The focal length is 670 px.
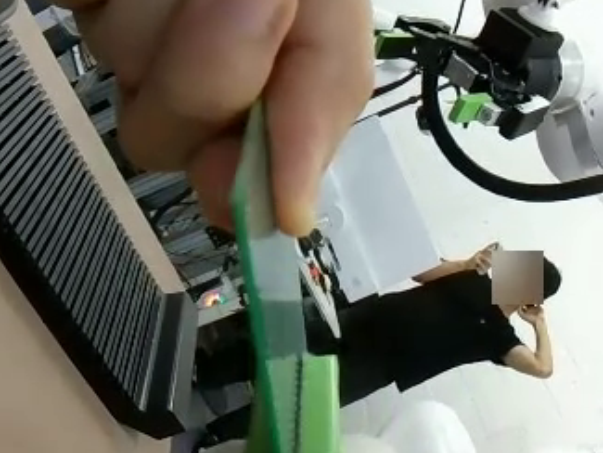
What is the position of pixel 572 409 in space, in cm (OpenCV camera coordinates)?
(148.2, 98.5, 337.9)

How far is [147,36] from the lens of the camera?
0.128 meters

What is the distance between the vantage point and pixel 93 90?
2560mm

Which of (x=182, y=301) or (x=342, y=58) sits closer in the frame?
(x=342, y=58)

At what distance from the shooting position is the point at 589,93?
642 millimetres

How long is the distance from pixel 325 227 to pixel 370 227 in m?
0.176

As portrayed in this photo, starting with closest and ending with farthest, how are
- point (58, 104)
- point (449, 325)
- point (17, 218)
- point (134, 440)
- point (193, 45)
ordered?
point (193, 45) → point (17, 218) → point (134, 440) → point (58, 104) → point (449, 325)

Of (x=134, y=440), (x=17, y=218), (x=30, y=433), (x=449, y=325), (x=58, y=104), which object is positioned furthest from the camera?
(x=449, y=325)

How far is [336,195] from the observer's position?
2645 millimetres

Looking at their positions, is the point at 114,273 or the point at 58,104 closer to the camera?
the point at 114,273

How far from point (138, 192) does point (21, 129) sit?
6.360ft

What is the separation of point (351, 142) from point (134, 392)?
216.4 cm

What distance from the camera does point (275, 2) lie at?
119 mm

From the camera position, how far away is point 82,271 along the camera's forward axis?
1.724 feet

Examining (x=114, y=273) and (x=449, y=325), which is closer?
(x=114, y=273)

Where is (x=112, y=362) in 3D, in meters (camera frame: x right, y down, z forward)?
(-0.150, 0.110, 0.516)

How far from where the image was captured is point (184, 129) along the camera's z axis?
13.4 cm

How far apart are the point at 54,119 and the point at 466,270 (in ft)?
7.740

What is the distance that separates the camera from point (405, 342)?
2627mm

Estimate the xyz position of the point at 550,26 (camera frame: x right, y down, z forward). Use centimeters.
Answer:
(23.4, -18.3, 58.1)

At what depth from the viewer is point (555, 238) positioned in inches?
175.65

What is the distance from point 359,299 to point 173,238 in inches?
30.49

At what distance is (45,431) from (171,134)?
1.174 feet
